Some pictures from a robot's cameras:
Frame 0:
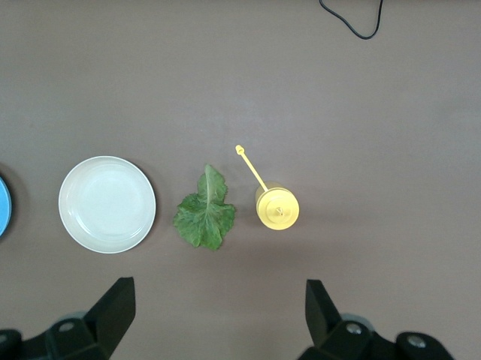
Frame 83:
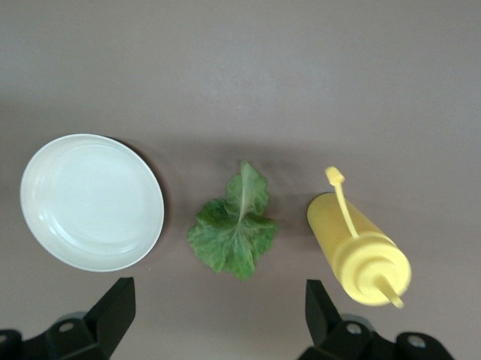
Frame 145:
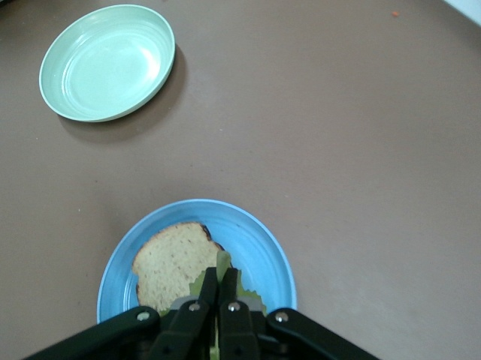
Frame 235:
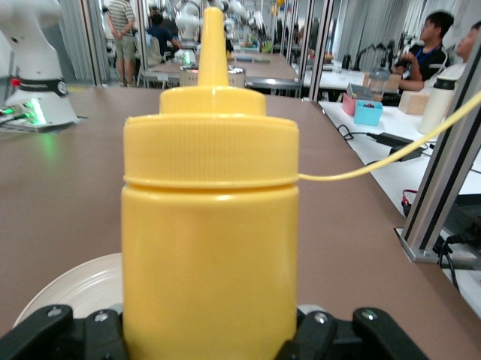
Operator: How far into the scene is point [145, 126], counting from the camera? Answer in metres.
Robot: 0.083 m
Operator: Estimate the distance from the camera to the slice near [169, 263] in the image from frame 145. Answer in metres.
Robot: 0.296 m
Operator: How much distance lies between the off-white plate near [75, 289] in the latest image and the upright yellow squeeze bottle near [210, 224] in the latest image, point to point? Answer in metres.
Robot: 0.379 m
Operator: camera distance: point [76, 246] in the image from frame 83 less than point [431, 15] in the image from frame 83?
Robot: No
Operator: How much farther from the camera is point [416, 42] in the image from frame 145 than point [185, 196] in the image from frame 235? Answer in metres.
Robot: 0.291 m
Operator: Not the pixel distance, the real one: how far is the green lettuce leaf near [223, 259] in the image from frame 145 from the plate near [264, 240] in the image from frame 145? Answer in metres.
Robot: 0.137 m
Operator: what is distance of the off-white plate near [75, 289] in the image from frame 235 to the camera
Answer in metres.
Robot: 0.369 m
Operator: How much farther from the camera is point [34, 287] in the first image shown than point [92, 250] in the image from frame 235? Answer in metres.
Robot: 0.170 m
